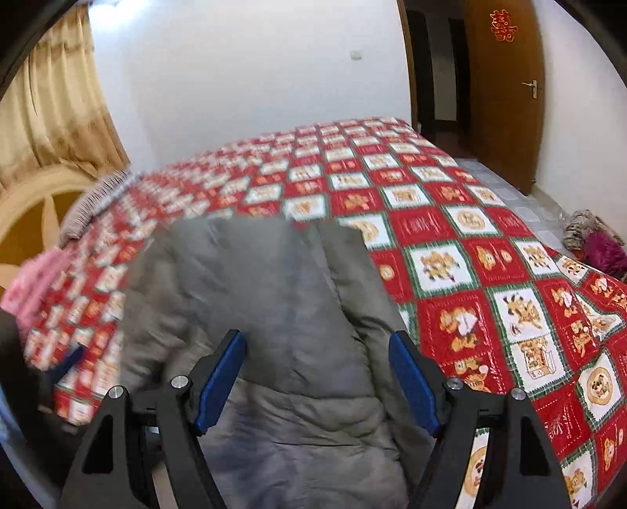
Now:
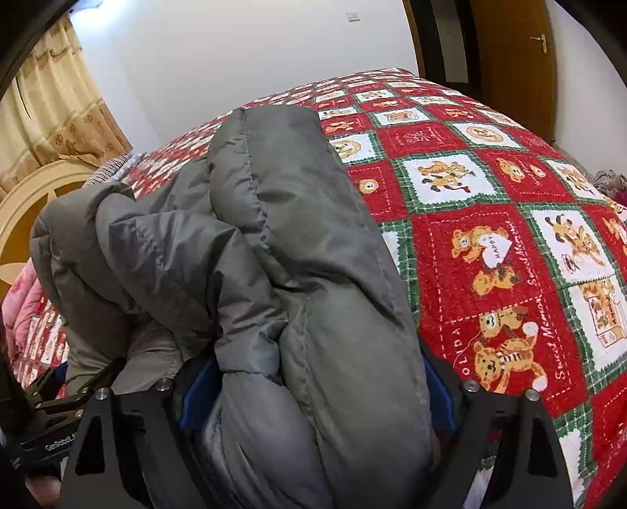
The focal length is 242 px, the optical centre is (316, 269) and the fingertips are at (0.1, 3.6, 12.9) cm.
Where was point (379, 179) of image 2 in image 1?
[393, 266]
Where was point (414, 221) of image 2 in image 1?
[418, 305]
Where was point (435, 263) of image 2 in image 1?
[430, 333]
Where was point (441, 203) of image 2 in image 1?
[435, 291]
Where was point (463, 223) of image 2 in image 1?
[448, 306]
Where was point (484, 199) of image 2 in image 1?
[463, 287]
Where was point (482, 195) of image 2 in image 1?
[463, 284]
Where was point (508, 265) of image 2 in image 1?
[473, 333]
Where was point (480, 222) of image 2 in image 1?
[459, 304]
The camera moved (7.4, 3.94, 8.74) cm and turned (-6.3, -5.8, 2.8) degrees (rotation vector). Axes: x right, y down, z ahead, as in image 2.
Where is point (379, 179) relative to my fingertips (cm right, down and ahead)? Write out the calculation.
Match in image 1: (393, 266)
Lens distortion: too large to triangulate
Depth ≈ 19.8 cm
Right of the camera ≈ 5.6 cm
Down from the camera ≈ -7.9 cm
From the fingertips = (right, down, depth) - fingertips = (5.6, -7.9, 19.8) - (0.1, 3.6, 12.9) = (5.5, -11.5, 6.9) cm
Would closing now pinch that exact spot? no
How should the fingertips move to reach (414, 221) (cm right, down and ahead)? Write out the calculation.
Match in image 1: (418, 305)
Lens distortion: too large to triangulate
Depth ≈ 15.4 cm
Right of the camera ≈ 6.8 cm
Down from the camera ≈ -3.3 cm
From the fingertips = (right, down, depth) - fingertips = (6.8, -3.3, 15.4) - (0.1, 3.6, 12.9) = (6.7, -6.9, 2.5) cm
Would closing now pinch that exact spot? no
